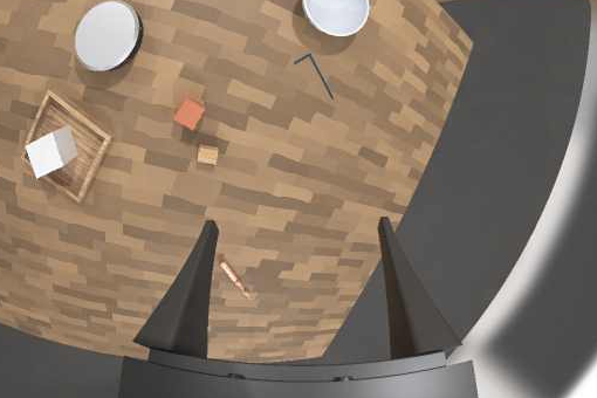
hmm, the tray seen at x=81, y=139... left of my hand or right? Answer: left
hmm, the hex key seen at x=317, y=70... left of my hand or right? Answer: right
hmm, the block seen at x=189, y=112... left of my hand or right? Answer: left
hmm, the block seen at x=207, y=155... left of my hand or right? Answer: left
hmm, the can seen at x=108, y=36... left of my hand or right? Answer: left
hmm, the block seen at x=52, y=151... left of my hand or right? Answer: left
